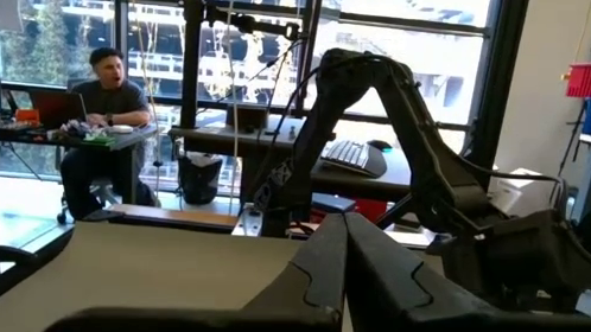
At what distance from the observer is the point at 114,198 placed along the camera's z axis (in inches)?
101.04

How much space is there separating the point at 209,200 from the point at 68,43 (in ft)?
5.661

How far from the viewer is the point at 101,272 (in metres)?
0.605

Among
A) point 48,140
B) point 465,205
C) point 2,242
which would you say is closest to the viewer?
point 465,205

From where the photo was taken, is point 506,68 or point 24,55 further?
point 24,55

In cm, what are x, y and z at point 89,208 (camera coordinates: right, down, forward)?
(-138.7, 28.4, 256.8)

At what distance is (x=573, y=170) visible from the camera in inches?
124.09

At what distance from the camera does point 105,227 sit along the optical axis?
71.3 cm

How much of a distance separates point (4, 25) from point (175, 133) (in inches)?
94.27

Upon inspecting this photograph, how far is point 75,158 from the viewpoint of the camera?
8.145 feet

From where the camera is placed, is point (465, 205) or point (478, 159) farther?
point (478, 159)

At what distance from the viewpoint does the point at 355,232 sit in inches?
3.55

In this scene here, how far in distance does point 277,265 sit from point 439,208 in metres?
0.361

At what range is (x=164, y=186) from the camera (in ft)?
10.039

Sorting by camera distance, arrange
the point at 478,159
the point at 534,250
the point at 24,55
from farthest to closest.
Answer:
the point at 24,55
the point at 478,159
the point at 534,250

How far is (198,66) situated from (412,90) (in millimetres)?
795

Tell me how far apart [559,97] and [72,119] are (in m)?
3.503

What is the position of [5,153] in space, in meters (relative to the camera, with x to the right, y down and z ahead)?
(-2.451, -0.105, 3.199)

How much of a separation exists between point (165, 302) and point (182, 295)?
2.8 centimetres

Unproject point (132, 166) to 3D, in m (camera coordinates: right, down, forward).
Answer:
(-0.966, 0.003, 2.262)

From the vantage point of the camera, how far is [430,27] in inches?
126.36

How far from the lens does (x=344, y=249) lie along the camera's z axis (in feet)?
0.272
